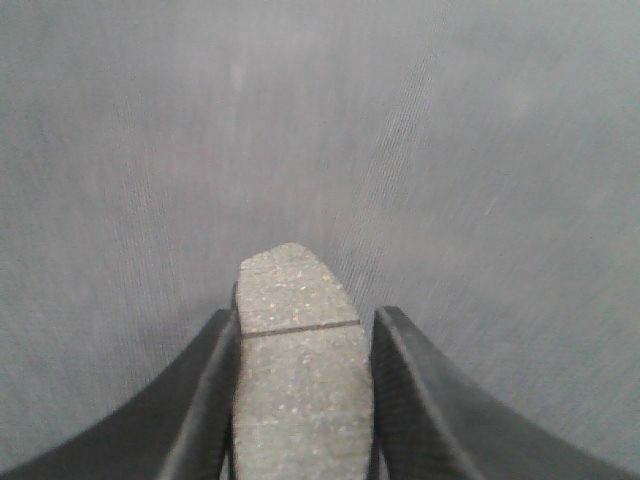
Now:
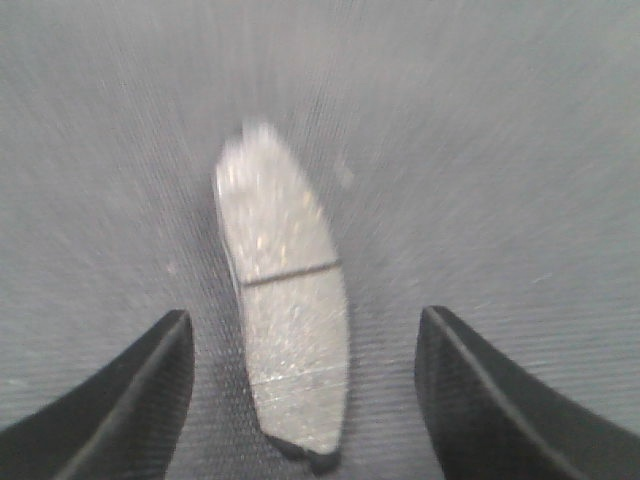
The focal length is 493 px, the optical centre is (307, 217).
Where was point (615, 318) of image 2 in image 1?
out of view
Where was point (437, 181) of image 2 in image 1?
[472, 349]
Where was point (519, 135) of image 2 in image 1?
[542, 318]
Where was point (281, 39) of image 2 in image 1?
[347, 215]
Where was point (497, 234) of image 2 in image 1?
[525, 404]
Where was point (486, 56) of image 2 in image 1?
[512, 249]
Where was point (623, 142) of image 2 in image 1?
[630, 335]
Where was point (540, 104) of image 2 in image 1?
[558, 294]
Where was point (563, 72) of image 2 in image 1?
[576, 270]
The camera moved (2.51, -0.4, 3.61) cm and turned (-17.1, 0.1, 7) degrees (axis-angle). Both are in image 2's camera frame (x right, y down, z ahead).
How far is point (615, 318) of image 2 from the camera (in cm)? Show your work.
Match in image 1: out of view, so can't triangulate
Depth by eye ~ 17.9 cm
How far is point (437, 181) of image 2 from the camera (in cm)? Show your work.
Match in image 1: (472, 349)
Lens distortion: small
Without the rotation = (472, 349) rotated by (17.1, -0.1, -7) degrees = (472, 179)
Disparity in x = 472 - 437 = 35 px
Pixels from centre = 472 - 307 = 165 px
Depth = (focal length * move right - pixels from centre * move ahead) / disparity = (493 * 2.51 - 165 * 3.61) / 35 = (1237.43 - 595.65) / 35 = 641.78 / 35 = 18.3 cm
